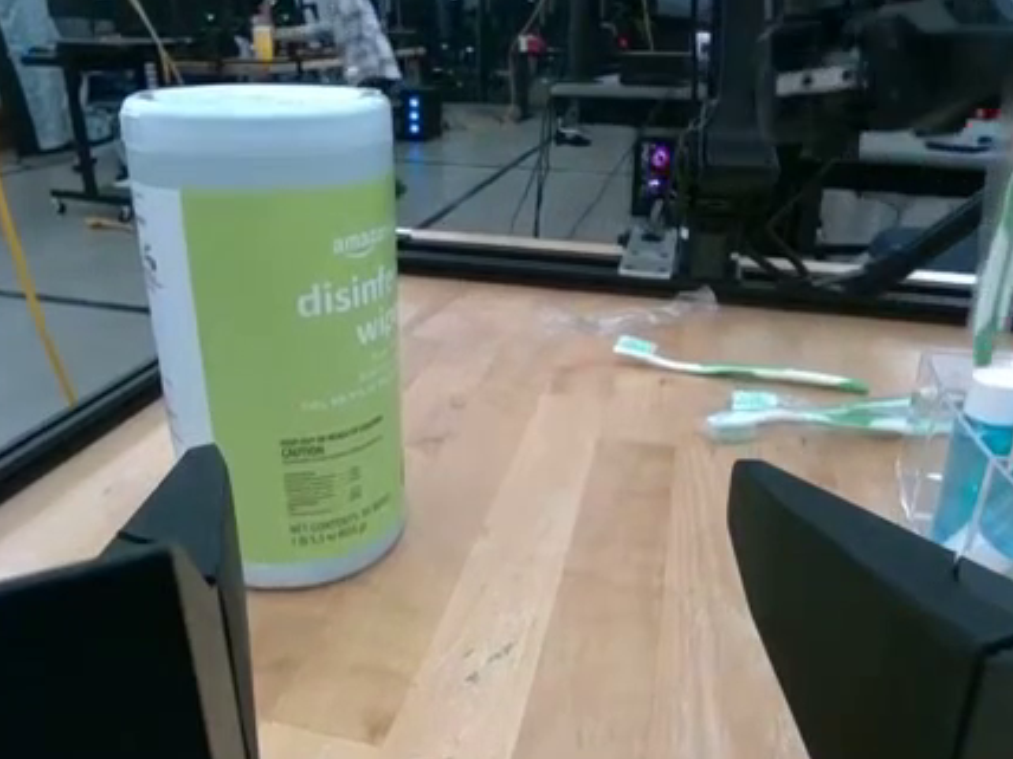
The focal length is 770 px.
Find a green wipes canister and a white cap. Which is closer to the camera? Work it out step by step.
Green wipes canister: at (259, 159), depth ≈ 27.1 cm
White cap: at (1002, 384), depth ≈ 33.8 cm
Compare the depths: 27.1 < 33.8
Closer to the camera: green wipes canister
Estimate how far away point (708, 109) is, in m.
0.685
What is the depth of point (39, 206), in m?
4.490
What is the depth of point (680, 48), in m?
1.336
